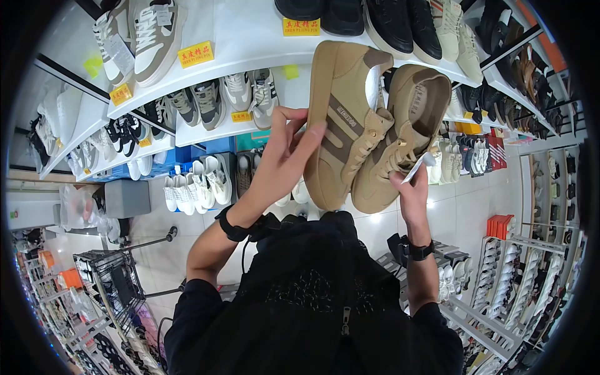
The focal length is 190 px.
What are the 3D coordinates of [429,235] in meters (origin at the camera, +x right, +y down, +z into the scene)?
(0.252, 0.094, 0.303)

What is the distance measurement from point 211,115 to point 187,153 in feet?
2.423

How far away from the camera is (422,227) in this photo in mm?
297

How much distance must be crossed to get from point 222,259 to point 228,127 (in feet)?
1.738

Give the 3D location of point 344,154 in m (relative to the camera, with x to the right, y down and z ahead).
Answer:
(0.060, -0.044, 0.250)

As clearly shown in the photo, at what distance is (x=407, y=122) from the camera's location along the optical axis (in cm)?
20.8

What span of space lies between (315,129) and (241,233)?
196 millimetres

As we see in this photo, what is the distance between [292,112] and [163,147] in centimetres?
77.2

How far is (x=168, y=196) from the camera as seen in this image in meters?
1.118

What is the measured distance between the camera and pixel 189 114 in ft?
2.085

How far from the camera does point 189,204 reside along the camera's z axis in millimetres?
1053

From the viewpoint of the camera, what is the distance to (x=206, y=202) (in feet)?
3.114

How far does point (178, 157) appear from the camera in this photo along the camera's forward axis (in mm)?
1044

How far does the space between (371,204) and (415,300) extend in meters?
0.279

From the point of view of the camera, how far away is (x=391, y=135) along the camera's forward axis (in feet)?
0.769

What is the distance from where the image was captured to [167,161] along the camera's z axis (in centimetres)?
101.9

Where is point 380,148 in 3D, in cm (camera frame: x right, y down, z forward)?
(11.6, -5.5, 25.6)

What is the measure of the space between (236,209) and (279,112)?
0.474 ft
